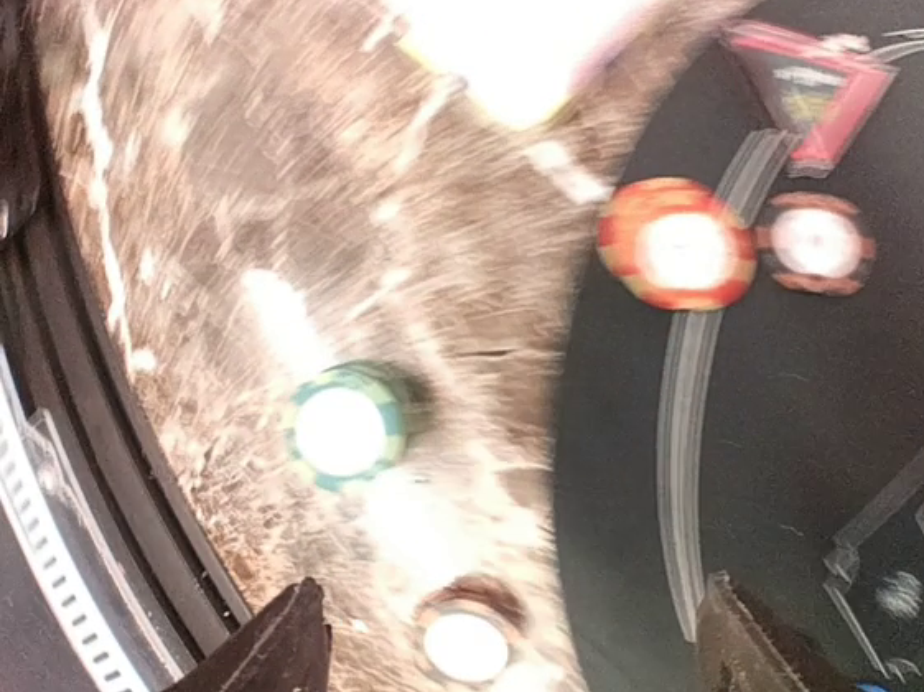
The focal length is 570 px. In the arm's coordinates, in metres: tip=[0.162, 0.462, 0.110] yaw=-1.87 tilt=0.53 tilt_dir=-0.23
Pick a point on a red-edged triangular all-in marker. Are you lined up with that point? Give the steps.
Red-edged triangular all-in marker: pixel (817, 86)
Spot straight below the gripper: (527, 498)
Error right in the picture ≈ 0.121 m
Error up in the picture ≈ 0.158 m
Picture right, in the arm's axes = (cos(yaw), sin(yaw)) = (cos(-1.87), sin(-1.87)) = (-0.295, -0.956)
Picture up, in the arm's axes = (-sin(yaw), cos(yaw)) = (0.956, -0.295)
Move = error right · picture right + error up · picture up = 0.121 · (-0.295, -0.956) + 0.158 · (0.956, -0.295) = (0.115, -0.162) m
Goal = tip + move = (0.162, 0.462) + (0.115, -0.162) = (0.277, 0.300) m
Distance to move = √(0.115² + (-0.162)²) = 0.199 m
Lined up (within 0.02 m)? 0.199 ≥ 0.02, so no
